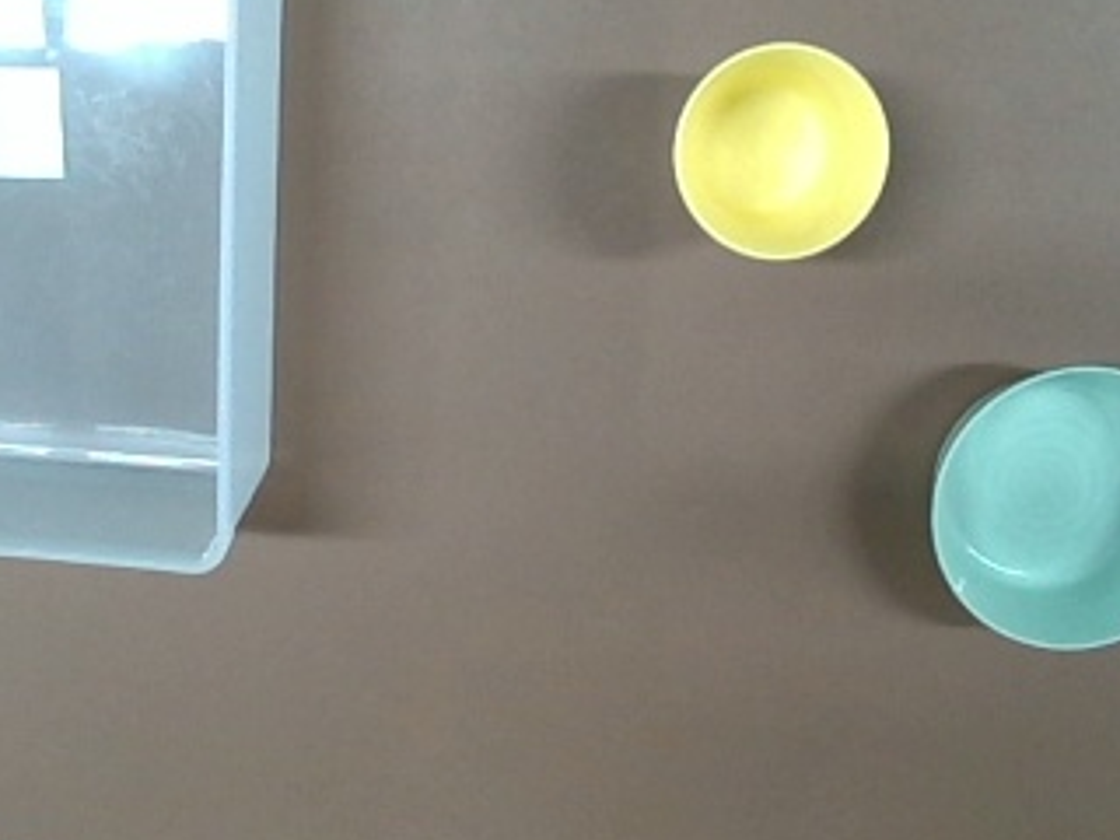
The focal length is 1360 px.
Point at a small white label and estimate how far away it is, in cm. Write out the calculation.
Pixel: (22, 96)
Edge pixels: (18, 69), (24, 178)
Size in the image = sqrt((24 - 18)^2 + (178 - 69)^2) = 109 px
Real size: about 4.5 cm
Depth = focal length * real size / size in the image = 1360 * 4.5 / 109 = 56.1 cm
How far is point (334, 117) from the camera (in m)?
0.57
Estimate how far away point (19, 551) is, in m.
0.51
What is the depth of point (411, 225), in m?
0.58
